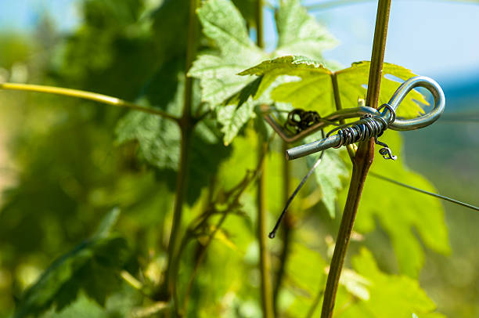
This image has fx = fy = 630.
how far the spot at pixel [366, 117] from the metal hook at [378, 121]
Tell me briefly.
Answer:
I'd say 1 centimetre.
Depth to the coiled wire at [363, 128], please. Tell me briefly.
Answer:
I'd estimate 29 centimetres.
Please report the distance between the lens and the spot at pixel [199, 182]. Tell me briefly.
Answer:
53 centimetres.
